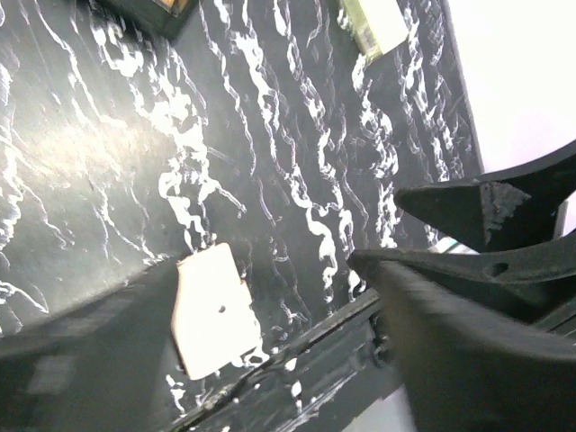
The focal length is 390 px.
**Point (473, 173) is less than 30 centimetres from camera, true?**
No.

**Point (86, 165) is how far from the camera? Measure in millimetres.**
~318 millimetres.

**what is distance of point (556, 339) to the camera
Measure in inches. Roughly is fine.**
~3 inches.

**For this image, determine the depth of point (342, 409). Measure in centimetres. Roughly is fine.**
~47 centimetres.

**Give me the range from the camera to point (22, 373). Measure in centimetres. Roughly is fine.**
~6 centimetres.

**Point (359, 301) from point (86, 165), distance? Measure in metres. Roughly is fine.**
~0.35 metres.

